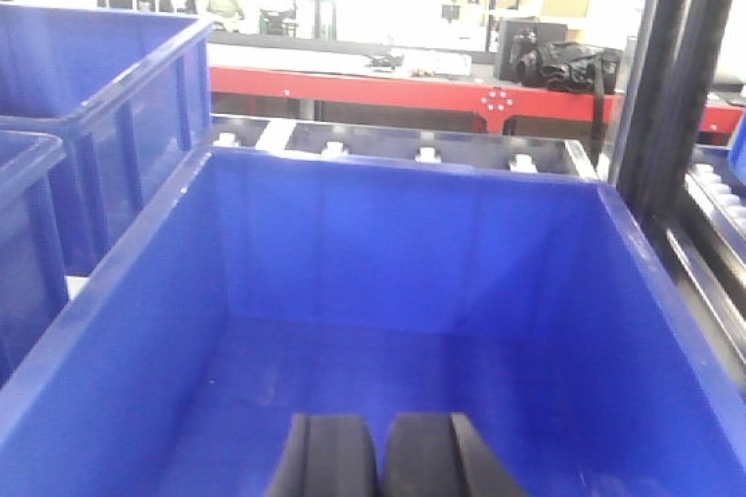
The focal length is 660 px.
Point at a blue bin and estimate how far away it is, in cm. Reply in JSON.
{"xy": [277, 287], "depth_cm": 61.8}
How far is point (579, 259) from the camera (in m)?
0.564
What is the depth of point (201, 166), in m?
0.536
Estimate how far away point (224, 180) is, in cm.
56.7
